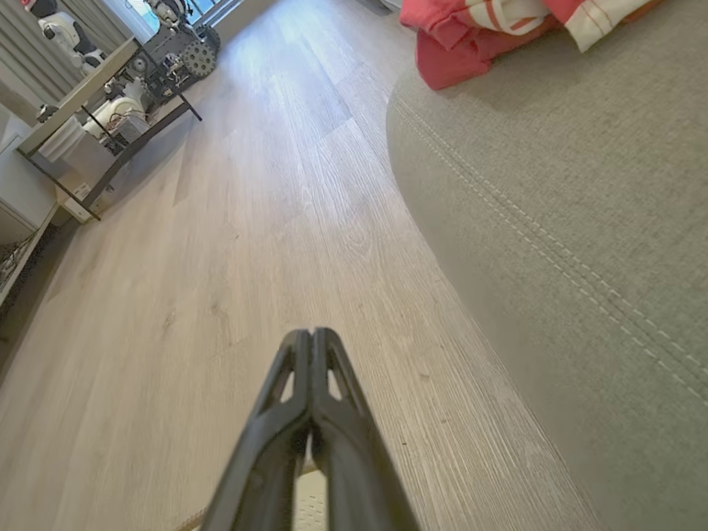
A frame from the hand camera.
### Would the spot at x=481, y=281 be farther from the viewpoint than the spot at x=109, y=37? (Y/N)
N

### Would the spot at x=390, y=313 be farther from the viewpoint than the spot at x=290, y=163? (Y/N)
N

### Would the spot at x=685, y=422 be farther from the viewpoint than the spot at x=251, y=16? (Y/N)
N

### Compute the depth of the spot at x=65, y=15 in camera coordinates. Reply in plain English.
The spot at x=65, y=15 sits about 2.75 metres away.

